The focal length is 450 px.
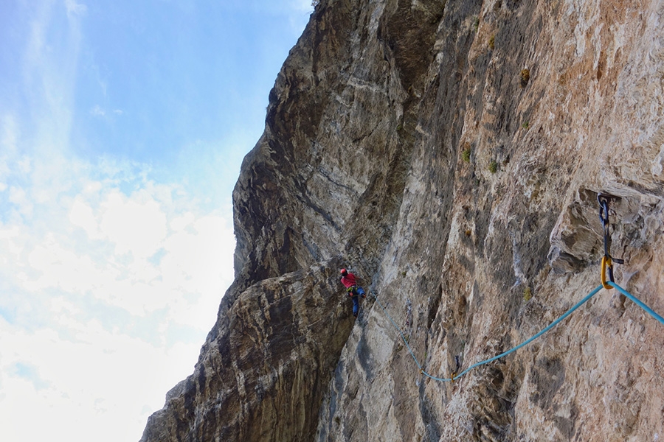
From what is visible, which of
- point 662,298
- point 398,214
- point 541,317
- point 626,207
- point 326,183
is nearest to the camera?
point 662,298

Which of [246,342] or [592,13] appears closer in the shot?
[592,13]

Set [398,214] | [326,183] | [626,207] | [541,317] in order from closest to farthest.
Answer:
[626,207], [541,317], [398,214], [326,183]

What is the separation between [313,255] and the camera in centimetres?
2130

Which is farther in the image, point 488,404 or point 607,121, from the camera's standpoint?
point 488,404

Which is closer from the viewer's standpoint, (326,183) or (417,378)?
(417,378)

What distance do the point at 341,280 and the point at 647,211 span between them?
1289cm

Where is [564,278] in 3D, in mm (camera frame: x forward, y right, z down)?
(6133, 3141, 784)

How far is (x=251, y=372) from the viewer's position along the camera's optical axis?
54.0ft

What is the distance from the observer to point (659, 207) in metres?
4.34

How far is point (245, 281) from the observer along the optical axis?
924 inches

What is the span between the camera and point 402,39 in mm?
16125

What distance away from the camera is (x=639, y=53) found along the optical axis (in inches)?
191

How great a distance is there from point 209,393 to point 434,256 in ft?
32.8

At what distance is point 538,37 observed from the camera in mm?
8273

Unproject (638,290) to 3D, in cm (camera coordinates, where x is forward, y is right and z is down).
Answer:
(443, 300, 68)

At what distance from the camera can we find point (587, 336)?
523 cm

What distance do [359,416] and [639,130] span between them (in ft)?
37.2

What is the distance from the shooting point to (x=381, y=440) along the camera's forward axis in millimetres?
11812

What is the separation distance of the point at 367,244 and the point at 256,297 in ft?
15.5

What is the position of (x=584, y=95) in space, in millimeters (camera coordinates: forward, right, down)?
(6484, 3617, -1801)

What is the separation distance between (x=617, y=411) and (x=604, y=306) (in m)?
1.11

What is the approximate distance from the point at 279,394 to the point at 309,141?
36.0 ft
